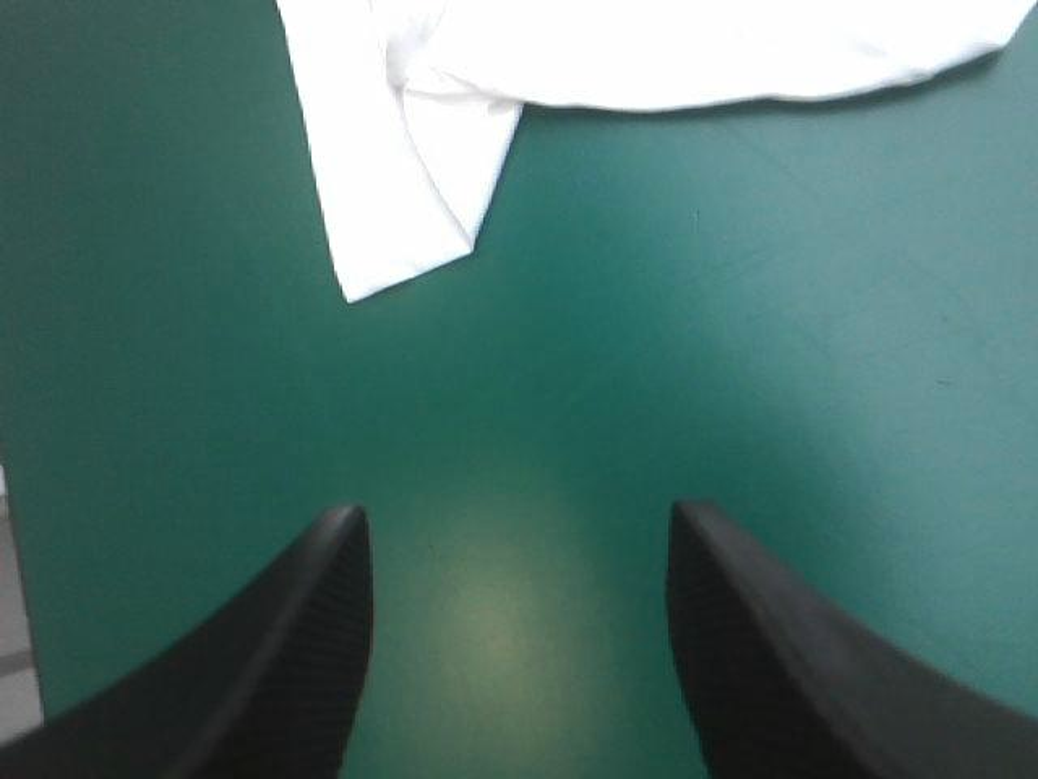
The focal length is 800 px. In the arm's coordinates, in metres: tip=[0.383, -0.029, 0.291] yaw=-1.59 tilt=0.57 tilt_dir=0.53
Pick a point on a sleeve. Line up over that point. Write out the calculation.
Sleeve: at (407, 179)
Spot straight below the gripper: (683, 482)
Offset right in the image ≈ -0.119 m
Offset up in the image ≈ 0.140 m
Image right, in the arm's axes = (cos(yaw), sin(yaw)) = (cos(-1.59), sin(-1.59)) = (-0.019, -1.000)
Image up, in the arm's axes = (-sin(yaw), cos(yaw)) = (1.000, -0.019)
Move = offset right * image right + offset up * image up = -0.119 * (-0.019, -1.000) + 0.140 * (1.000, -0.019) = (0.142, 0.116) m
New position = tip + move = (0.383, -0.029) + (0.142, 0.116) = (0.525, 0.087) m
Length of the move = sqrt(0.142^2 + 0.116^2) = 0.183 m
Already lined up (within 0.02 m)? 0.183 >= 0.02, so no
